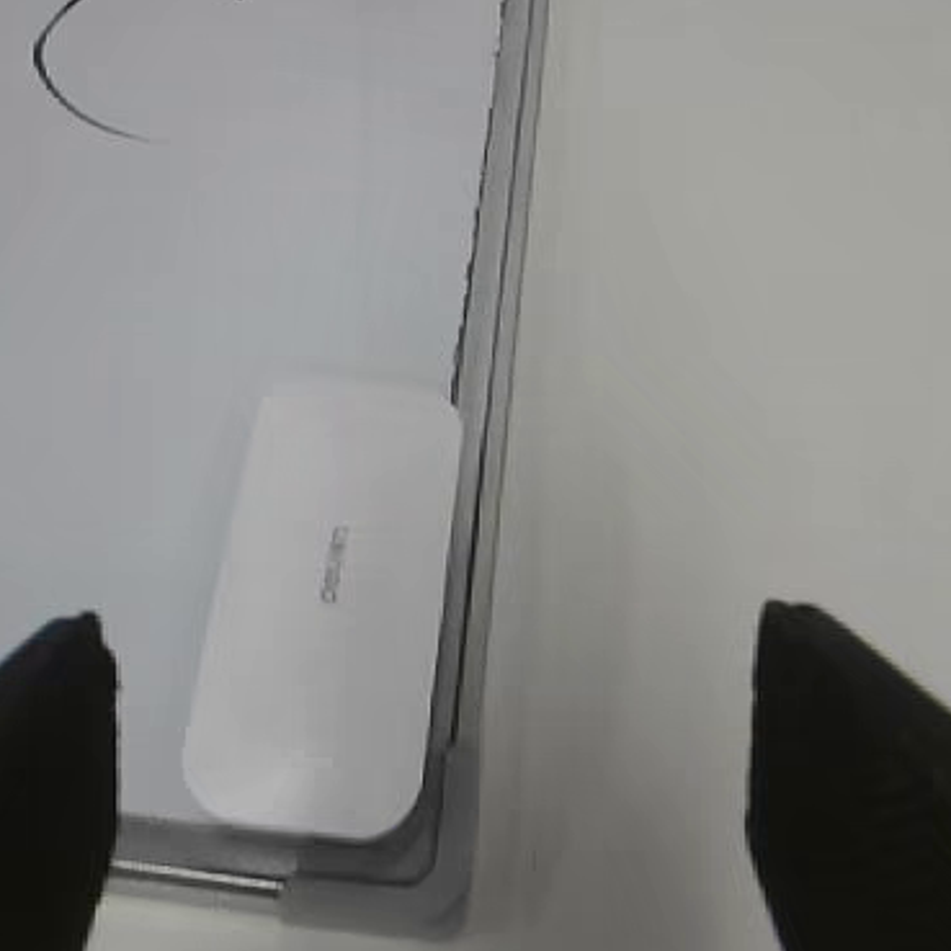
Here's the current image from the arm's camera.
required jaw opening for the eraser:
6.4 centimetres.
the eraser observed depth:
35.3 centimetres.
